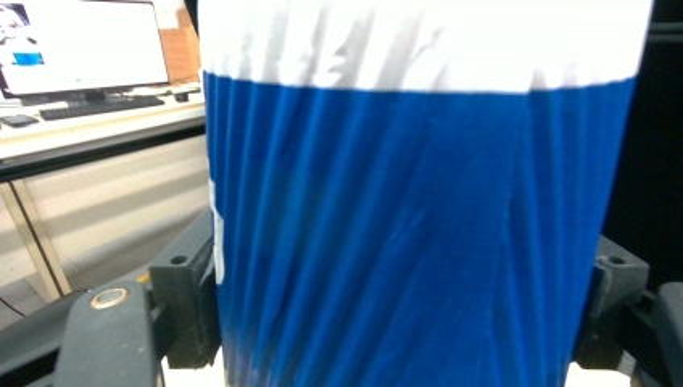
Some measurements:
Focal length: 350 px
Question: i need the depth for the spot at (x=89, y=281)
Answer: 1455 mm

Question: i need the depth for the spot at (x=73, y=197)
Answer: 1310 mm

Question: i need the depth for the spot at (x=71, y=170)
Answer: 1286 mm

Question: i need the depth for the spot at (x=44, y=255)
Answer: 1272 mm

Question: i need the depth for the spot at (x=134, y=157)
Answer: 1457 mm

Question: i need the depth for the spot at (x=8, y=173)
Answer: 845 mm

